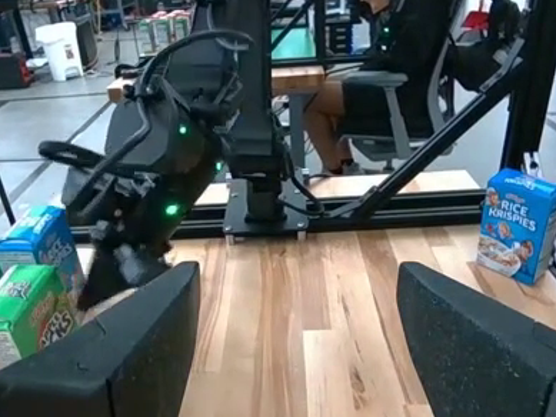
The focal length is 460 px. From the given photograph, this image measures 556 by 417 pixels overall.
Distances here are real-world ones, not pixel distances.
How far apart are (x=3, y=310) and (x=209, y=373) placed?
226 millimetres

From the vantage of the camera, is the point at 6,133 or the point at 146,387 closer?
the point at 146,387

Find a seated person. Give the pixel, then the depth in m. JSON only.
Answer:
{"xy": [403, 29], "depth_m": 1.529}

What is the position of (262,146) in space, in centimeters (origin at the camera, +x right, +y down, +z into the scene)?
(-2.2, -8.3, 61.8)

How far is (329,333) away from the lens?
20.72 inches

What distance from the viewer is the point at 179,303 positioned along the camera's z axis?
84 mm

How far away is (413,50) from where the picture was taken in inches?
60.49

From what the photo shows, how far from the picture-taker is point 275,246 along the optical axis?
0.685 meters

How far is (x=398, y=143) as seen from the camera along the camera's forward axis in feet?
5.032

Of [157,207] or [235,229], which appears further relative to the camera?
[235,229]

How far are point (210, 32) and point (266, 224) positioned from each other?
32.1 cm

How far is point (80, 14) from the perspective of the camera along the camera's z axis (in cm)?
522.0

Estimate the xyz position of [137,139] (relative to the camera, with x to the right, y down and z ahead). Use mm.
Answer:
(-107, -53, 349)

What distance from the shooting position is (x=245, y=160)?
0.633m

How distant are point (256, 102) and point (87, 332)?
1.792 feet

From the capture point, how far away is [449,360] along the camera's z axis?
8.5cm

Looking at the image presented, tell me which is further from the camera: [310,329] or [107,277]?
[310,329]

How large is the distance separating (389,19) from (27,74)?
462.2 centimetres
